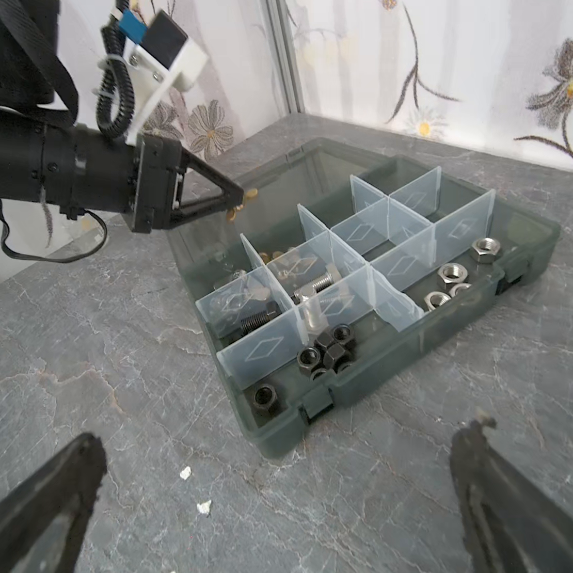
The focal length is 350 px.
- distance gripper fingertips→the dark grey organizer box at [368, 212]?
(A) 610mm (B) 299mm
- B
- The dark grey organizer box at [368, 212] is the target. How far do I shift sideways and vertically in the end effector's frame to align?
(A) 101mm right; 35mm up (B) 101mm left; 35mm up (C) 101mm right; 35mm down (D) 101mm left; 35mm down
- C
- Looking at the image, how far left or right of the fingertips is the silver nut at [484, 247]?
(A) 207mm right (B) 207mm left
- A
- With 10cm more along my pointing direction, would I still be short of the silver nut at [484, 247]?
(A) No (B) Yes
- B
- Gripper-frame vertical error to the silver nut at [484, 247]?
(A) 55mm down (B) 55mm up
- A
